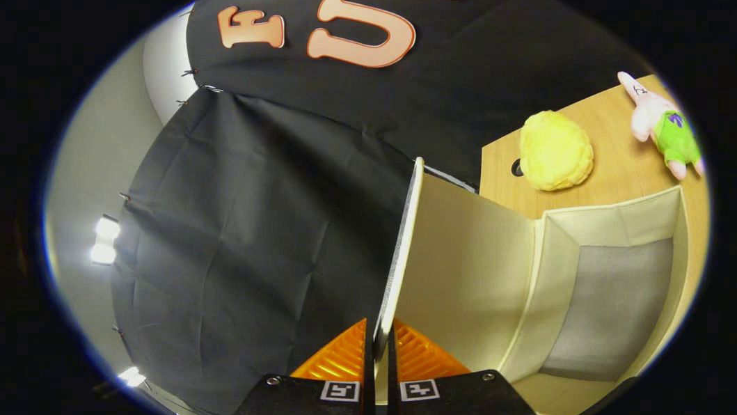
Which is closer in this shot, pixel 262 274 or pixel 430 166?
pixel 262 274

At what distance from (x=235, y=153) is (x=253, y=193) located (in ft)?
0.732

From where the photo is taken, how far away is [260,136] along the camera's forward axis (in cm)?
81.7

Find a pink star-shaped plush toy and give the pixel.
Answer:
[662,129]

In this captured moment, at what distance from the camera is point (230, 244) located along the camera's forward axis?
68.8cm

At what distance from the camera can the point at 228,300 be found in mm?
619

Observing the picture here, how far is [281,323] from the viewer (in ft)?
2.125

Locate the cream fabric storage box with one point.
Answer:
[596, 292]

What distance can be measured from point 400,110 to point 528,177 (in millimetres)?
567

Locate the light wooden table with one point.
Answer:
(616, 174)

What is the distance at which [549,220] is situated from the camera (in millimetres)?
201

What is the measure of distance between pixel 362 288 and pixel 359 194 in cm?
40.0

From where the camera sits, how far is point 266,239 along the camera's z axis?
2.378ft

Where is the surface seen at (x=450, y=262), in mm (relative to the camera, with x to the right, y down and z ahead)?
(63, 47, 162)

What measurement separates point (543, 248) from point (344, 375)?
9.34 inches

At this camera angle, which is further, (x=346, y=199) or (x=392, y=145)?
(x=392, y=145)

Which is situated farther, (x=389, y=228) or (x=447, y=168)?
(x=447, y=168)

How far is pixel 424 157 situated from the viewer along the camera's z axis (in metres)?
1.011

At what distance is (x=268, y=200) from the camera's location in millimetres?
762

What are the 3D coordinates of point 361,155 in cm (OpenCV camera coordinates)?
(-2.9, -23.7, 88.6)
